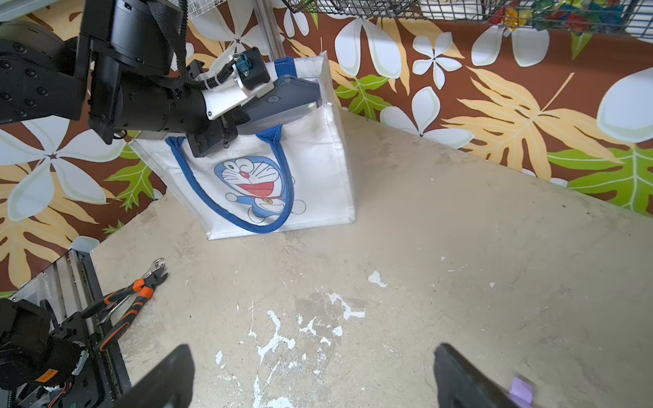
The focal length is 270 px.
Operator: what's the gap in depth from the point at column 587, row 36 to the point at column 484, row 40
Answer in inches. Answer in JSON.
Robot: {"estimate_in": 3.1}
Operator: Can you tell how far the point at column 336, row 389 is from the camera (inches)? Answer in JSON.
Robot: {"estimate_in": 13.9}
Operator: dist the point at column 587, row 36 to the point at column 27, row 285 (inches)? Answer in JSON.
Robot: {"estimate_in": 43.9}
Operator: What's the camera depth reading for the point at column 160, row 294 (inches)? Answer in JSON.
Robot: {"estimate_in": 19.5}
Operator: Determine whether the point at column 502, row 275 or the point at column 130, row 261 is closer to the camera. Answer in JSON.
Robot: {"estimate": "point at column 502, row 275"}
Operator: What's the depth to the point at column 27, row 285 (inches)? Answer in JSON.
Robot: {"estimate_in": 22.5}
